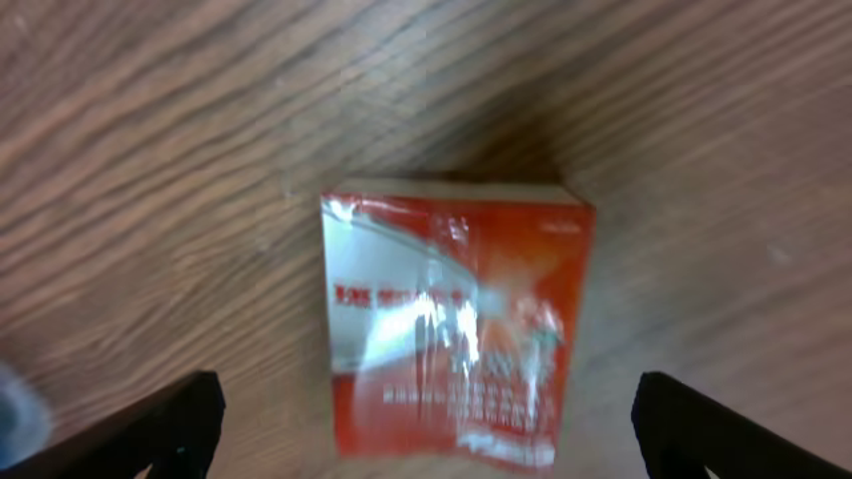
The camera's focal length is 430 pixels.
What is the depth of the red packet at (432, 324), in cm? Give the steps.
Physical size ≈ 6.8 cm
Edges: (329, 320), (574, 330)
Size in pixels = √((574 - 329)² + (330 - 320)²) = 245 px
Distance from the camera = focal length · physical size / size in pixels = 430 · 6.8 / 245 = 11.9 cm
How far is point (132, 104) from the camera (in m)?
0.136
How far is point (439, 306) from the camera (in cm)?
11.8
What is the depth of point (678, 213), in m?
0.134
